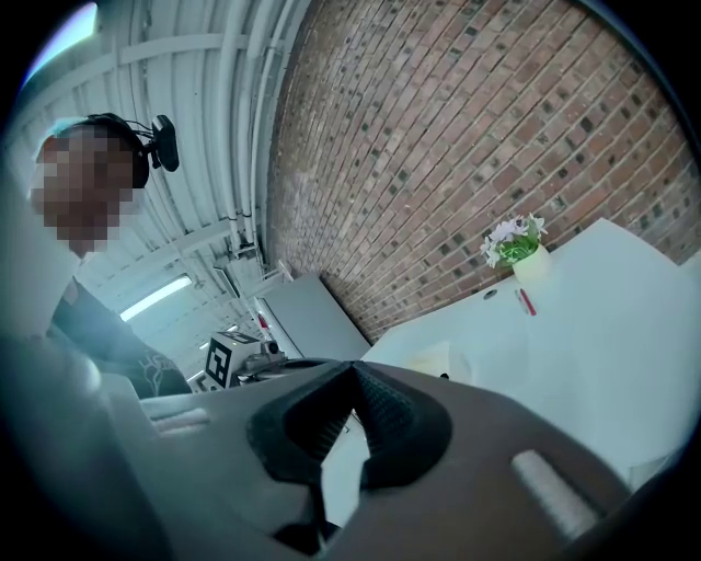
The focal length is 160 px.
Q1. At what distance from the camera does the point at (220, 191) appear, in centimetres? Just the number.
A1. 149.1

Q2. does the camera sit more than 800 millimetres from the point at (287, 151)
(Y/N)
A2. Y.

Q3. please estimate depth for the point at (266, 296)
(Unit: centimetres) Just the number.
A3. 116.5

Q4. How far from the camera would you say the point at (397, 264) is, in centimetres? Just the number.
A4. 85.6

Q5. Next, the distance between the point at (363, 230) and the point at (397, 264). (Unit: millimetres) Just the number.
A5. 271

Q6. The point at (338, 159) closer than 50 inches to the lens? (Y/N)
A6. Y.

